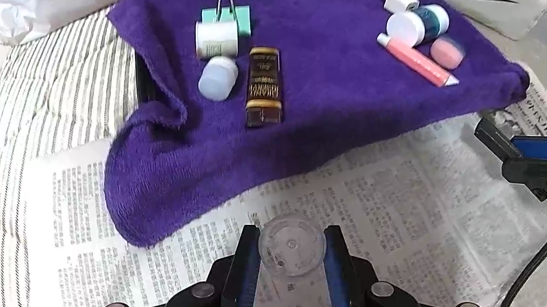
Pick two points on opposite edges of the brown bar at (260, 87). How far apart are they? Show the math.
Physical span ≈ 2.3 cm
Endpoints: (247, 87), (282, 87)
Span in the image = 282 − 247 = 35 px
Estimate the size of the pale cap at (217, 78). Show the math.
Physical span ≈ 3.0 cm
Endpoints: (209, 99), (227, 57)
Span in the image = √((227 − 209)² + (99 − 57)²) = 46 px
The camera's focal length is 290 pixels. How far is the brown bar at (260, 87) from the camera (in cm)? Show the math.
Distance = focal length × physical span / span in the image = 290 × 2.3 / 35 = 19.1 cm
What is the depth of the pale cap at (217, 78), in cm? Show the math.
Distance = focal length × physical span / span in the image = 290 × 3.0 / 46 = 18.9 cm
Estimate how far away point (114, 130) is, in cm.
17.9
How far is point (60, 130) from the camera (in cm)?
17.3
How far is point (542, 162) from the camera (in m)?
0.138
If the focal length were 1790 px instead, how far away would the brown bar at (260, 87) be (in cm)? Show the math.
Distance = focal length × physical span / span in the image = 1790 × 2.3 / 35 = 117.6 cm
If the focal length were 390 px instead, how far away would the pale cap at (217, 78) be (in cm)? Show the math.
Distance = focal length × physical span / span in the image = 390 × 3.0 / 46 = 25.4 cm
